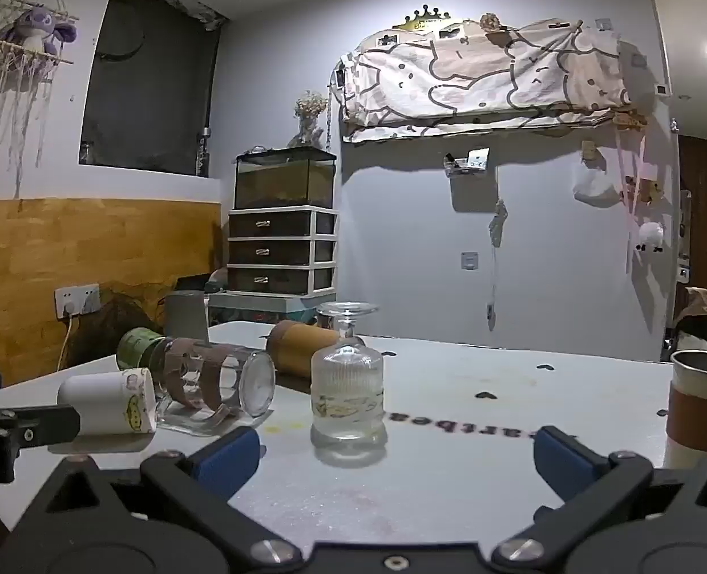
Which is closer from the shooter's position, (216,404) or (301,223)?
(216,404)

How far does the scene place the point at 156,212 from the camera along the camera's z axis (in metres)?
1.41

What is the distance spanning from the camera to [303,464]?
33.8 centimetres

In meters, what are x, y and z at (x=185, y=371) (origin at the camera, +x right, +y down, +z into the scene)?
(-0.179, 0.086, 0.420)

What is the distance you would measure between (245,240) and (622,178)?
1.22 m

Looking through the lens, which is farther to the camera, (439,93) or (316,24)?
(316,24)

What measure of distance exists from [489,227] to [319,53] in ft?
3.09

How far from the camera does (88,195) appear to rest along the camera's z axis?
3.743ft

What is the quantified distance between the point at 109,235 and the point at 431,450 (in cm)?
127.3

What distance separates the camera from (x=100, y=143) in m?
1.22

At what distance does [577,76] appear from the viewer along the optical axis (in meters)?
1.07

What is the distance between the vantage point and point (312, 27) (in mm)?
1484

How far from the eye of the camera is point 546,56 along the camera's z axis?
3.652 feet

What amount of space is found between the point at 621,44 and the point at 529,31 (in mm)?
310

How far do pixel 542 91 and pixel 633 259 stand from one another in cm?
59.2

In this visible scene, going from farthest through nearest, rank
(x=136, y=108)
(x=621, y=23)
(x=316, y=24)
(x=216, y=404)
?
(x=316, y=24), (x=136, y=108), (x=621, y=23), (x=216, y=404)

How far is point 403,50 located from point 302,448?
138.4 cm

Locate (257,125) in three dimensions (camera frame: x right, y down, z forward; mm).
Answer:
(-399, -659, 1620)

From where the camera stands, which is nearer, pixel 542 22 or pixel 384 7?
pixel 542 22

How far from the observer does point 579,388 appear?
0.50m

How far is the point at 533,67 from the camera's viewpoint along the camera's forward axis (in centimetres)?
113.6

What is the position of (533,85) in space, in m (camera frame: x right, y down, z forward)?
(0.540, -0.645, 1.137)

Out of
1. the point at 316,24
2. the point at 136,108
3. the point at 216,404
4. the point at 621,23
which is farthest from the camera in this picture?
the point at 316,24
